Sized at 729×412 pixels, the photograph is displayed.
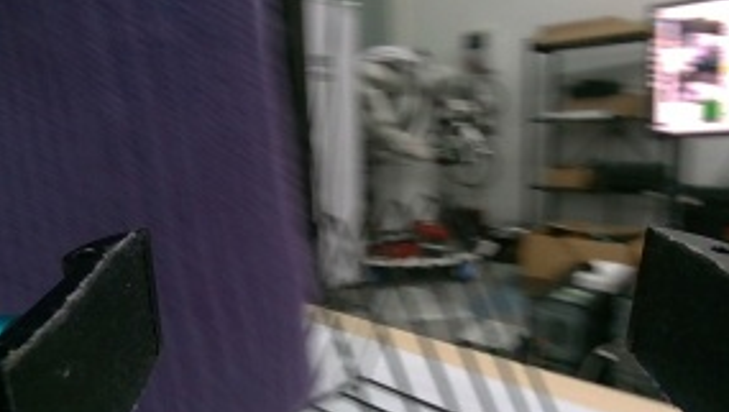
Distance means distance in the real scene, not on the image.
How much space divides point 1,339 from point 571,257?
2718mm

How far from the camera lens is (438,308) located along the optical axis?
2558 millimetres

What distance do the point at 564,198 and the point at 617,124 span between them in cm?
49.6

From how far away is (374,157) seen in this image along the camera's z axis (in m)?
3.017

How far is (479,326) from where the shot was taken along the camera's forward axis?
7.229 ft

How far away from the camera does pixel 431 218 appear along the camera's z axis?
10.749 feet

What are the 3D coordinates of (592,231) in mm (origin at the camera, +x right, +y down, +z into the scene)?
(1138, 131, 2848)

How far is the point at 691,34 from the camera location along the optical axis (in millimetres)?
1541

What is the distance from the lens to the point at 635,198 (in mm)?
3042

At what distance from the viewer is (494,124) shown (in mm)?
3478

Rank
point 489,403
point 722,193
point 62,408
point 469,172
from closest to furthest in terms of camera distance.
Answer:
point 62,408 → point 489,403 → point 722,193 → point 469,172

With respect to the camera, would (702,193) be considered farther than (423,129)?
No

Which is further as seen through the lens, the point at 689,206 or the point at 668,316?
the point at 689,206

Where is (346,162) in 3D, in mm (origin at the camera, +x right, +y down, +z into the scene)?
(-84, -193, 2504)

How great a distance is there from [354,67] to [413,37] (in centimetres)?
142.5

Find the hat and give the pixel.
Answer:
(52, 121)

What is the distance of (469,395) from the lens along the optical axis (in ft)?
1.526

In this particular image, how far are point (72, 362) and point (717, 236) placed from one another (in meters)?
2.987
